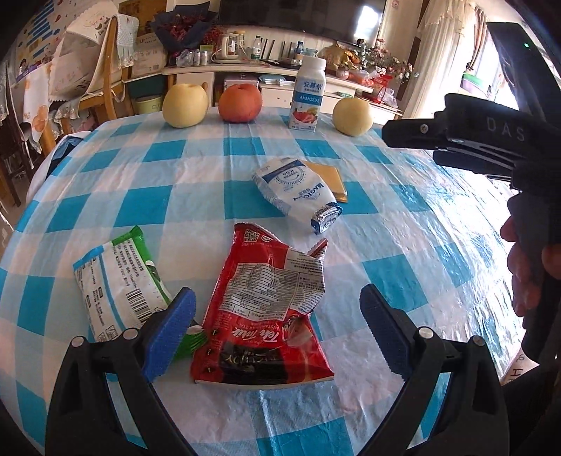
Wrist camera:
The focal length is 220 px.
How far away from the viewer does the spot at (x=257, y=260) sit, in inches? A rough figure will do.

The depth is 5 in.

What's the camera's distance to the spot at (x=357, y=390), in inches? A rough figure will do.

Roughly 4 in from the viewpoint.

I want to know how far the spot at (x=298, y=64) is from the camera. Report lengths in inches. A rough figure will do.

44 in or so.

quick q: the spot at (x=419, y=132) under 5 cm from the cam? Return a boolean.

false

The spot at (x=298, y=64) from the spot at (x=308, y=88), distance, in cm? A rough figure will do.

~122 cm

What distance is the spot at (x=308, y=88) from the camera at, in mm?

Somewhere near 293 mm.

